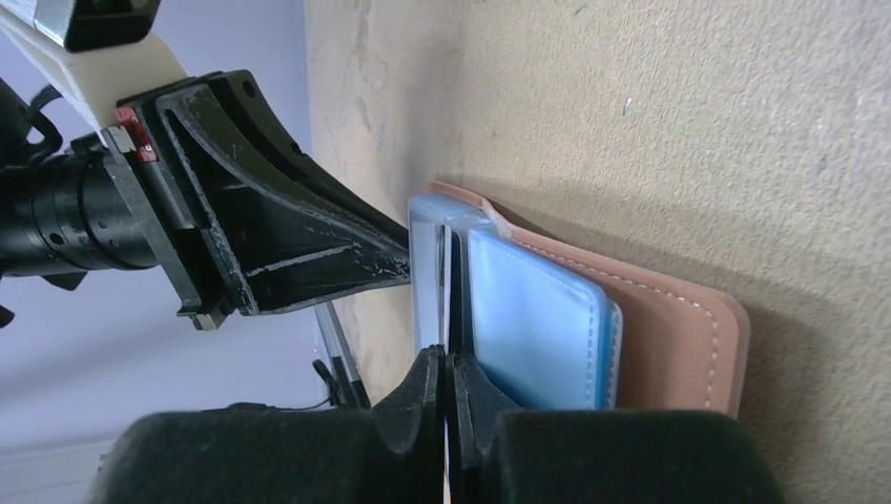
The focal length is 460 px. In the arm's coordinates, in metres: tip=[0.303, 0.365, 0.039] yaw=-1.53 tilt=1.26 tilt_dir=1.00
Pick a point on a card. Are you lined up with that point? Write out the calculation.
Card: pixel (447, 277)
Spot straight below the gripper: (519, 357)
Offset right in the picture ~ -0.002 m
Offset up in the picture ~ 0.029 m
Picture right, in the arm's axes = (cos(yaw), sin(yaw)) = (cos(-1.53), sin(-1.53)) = (0.041, -0.999)
Picture up, in the arm's axes = (-sin(yaw), cos(yaw)) = (0.999, 0.041)
Move = offset right * picture right + offset up * picture up = -0.002 * (0.041, -0.999) + 0.029 * (0.999, 0.041) = (0.029, 0.003) m
Goal = tip + move = (0.303, 0.365) + (0.029, 0.003) = (0.332, 0.368) m
Distance to move = sqrt(0.029**2 + 0.003**2) = 0.029 m
Lined up (within 0.02 m)? 0.029 >= 0.02, so no
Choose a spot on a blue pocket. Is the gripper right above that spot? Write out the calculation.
Blue pocket: pixel (536, 326)
Spot straight below the gripper: (519, 357)
Offset right in the picture ~ 0.042 m
Offset up in the picture ~ 0.025 m
Picture right, in the arm's axes = (cos(yaw), sin(yaw)) = (cos(-1.53), sin(-1.53)) = (0.041, -0.999)
Picture up, in the arm's axes = (-sin(yaw), cos(yaw)) = (0.999, 0.041)
Move = offset right * picture right + offset up * picture up = 0.042 * (0.041, -0.999) + 0.025 * (0.999, 0.041) = (0.027, -0.041) m
Goal = tip + move = (0.303, 0.365) + (0.027, -0.041) = (0.330, 0.324) m
Distance to move = sqrt(0.027**2 + (-0.041)**2) = 0.049 m
Lined up (within 0.02 m)? 0.049 >= 0.02, so no
